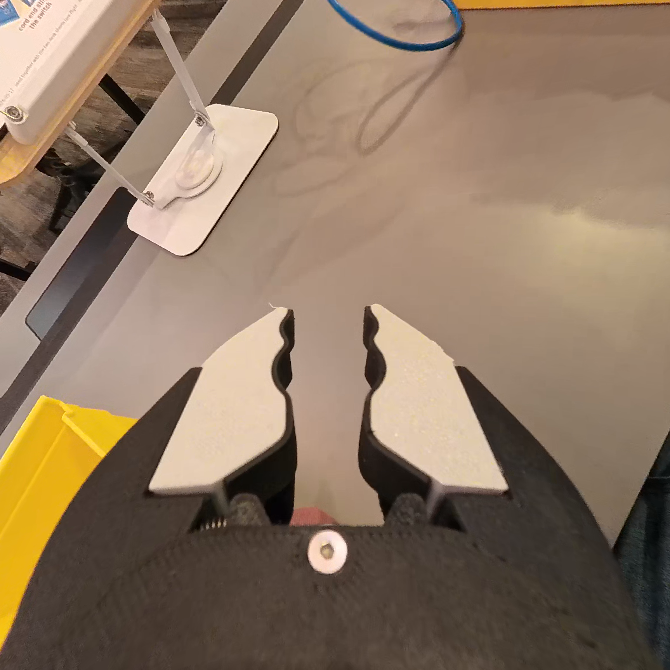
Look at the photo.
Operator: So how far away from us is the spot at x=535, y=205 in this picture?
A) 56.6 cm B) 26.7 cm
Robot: B) 26.7 cm
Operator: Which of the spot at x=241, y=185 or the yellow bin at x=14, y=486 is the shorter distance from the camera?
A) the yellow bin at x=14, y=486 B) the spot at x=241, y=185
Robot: A) the yellow bin at x=14, y=486
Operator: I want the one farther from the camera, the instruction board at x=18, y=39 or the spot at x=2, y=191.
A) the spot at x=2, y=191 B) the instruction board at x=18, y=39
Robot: A) the spot at x=2, y=191
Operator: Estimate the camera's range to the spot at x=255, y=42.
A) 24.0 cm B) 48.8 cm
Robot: B) 48.8 cm
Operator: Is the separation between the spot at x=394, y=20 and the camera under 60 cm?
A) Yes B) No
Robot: A) Yes
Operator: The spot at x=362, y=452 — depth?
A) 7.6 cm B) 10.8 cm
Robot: A) 7.6 cm
